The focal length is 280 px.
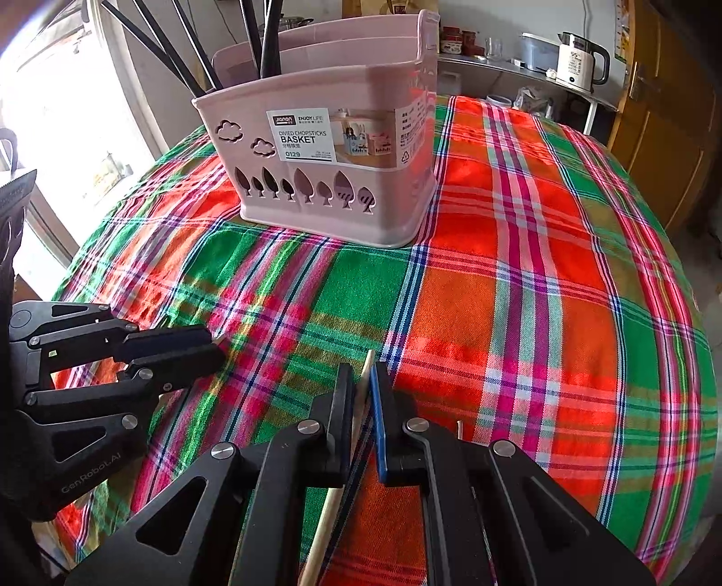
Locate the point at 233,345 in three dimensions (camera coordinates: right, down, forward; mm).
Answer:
(-70, 24, 143)

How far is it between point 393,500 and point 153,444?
5.31 inches

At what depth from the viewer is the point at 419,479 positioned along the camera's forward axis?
0.219ft

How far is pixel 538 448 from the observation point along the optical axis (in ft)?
0.310

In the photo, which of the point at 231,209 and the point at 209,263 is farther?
the point at 231,209

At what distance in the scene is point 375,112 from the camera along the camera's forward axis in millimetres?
102

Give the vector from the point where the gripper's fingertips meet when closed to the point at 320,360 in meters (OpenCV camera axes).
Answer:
(-0.020, -0.008, 0.005)

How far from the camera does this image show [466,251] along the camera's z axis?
158 mm

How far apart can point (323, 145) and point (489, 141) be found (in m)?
0.228

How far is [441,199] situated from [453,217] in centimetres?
2.2

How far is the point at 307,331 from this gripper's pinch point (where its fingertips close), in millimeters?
38

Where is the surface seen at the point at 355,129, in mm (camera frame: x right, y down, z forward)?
(-2, -82, 112)

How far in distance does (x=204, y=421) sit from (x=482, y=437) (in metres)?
0.136

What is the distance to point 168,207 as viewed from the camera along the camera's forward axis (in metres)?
0.236

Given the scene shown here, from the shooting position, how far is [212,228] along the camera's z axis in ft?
0.653

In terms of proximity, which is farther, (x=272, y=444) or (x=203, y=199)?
(x=203, y=199)

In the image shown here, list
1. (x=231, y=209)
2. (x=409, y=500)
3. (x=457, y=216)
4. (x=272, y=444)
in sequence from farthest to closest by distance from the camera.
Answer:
(x=231, y=209)
(x=457, y=216)
(x=409, y=500)
(x=272, y=444)

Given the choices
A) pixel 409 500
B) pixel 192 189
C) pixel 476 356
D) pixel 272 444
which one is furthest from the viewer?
pixel 192 189

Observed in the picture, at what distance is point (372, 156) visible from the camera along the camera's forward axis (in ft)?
0.405

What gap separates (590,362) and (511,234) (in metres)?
0.098

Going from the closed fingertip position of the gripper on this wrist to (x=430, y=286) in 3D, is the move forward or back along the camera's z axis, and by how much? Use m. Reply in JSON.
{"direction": "forward", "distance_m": 0.020}

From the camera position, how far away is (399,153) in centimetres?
12.1

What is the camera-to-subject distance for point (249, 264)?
0.174 metres

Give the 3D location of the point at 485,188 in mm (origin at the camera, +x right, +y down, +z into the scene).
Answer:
(102, -92, 194)

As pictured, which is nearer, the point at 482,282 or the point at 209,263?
the point at 482,282

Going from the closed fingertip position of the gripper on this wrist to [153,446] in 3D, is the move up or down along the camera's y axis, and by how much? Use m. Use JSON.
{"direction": "down", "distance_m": 0.047}

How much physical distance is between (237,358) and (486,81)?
60.28 inches
